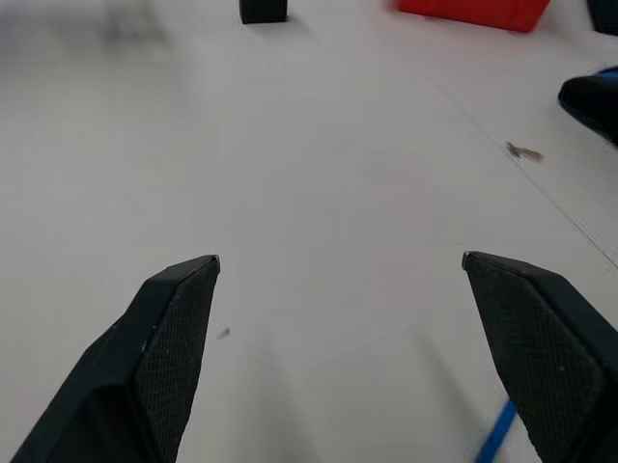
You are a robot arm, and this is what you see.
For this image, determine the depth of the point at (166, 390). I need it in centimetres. It's roughly 6.7 cm from the lens.
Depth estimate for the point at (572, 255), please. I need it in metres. Maybe 0.237 m.
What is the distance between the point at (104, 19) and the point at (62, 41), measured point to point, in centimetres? About 5.0 cm, straight-line.
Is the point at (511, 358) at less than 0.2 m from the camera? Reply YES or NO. YES
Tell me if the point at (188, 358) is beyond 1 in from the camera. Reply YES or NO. YES
